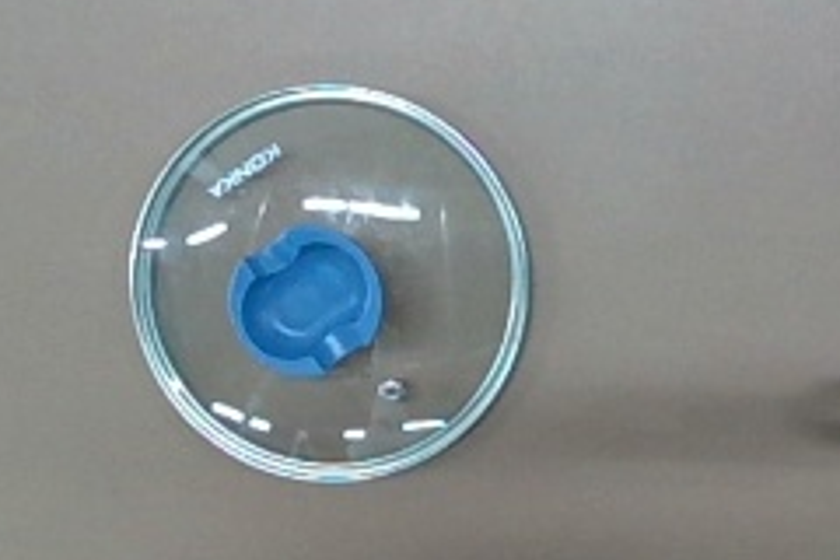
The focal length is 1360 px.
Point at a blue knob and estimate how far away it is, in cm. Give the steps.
Pixel: (306, 295)
Opposite edges: (246, 342), (369, 260)
Size in the image = √((369 − 246)² + (342 − 260)²) = 148 px
Actual size ≈ 6.1 cm
Distance = focal length × actual size ÷ size in the image = 1360 × 6.1 ÷ 148 = 56.1 cm
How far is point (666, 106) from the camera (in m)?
0.582
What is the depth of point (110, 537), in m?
0.606
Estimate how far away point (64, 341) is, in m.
0.600
